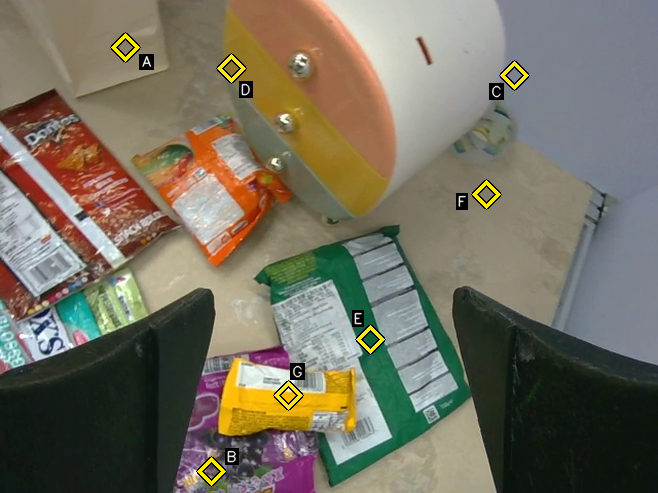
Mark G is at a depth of 0.364 metres.
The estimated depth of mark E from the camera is 0.456 metres.
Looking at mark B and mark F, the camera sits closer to mark B.
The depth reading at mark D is 0.423 metres.
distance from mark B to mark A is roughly 0.465 metres
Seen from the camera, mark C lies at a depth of 0.585 metres.
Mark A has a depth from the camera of 0.465 metres.
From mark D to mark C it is 0.411 metres.
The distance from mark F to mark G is 0.406 metres.
